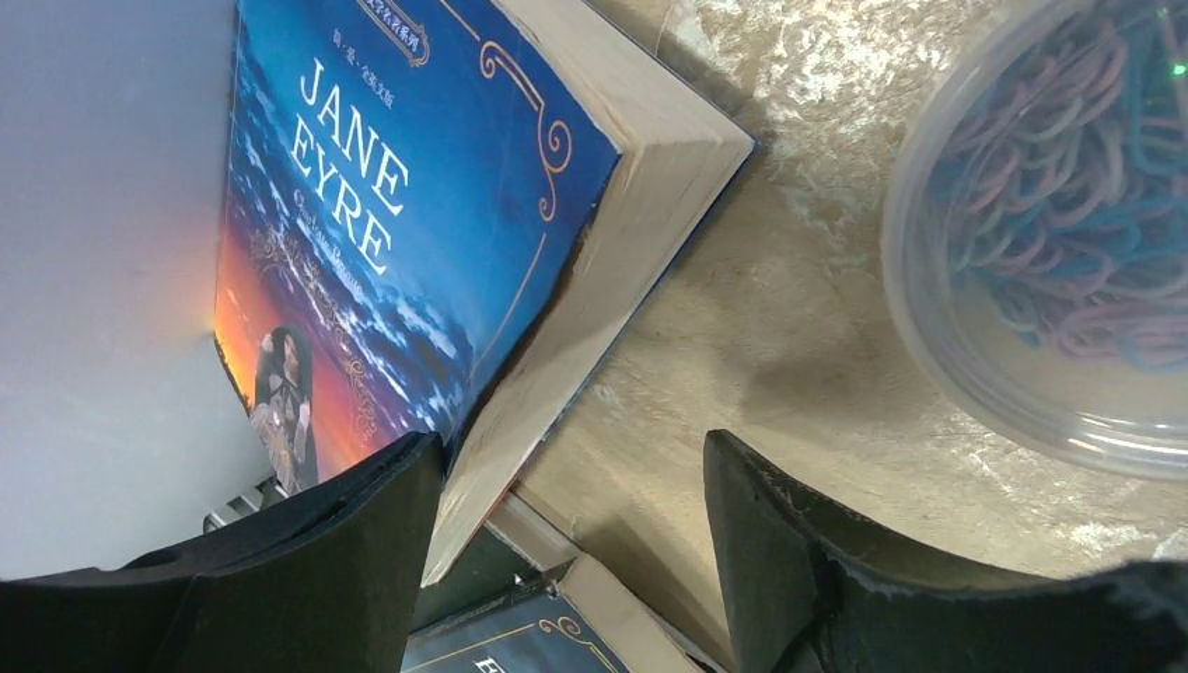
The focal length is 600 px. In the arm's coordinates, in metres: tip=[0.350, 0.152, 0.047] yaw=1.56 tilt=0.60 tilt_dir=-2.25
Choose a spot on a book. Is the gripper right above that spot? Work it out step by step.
Book: at (481, 164)
Where the gripper would land: (627, 386)
Error right in the picture ≈ -0.011 m
Error up in the picture ≈ 0.068 m
Picture right, in the arm's axes = (cos(yaw), sin(yaw)) = (cos(1.56), sin(1.56)) = (0.011, 1.000)
Picture up, in the arm's axes = (-sin(yaw), cos(yaw)) = (-1.000, 0.011)
Move = error right * picture right + error up * picture up = -0.011 * (0.011, 1.000) + 0.068 * (-1.000, 0.011) = (-0.068, -0.010) m
New position = tip + move = (0.350, 0.152) + (-0.068, -0.010) = (0.282, 0.142) m
Length of the move = sqrt((-0.068)^2 + (-0.010)^2) = 0.069 m
Lined up (within 0.02 m)? 0.069 >= 0.02, so no
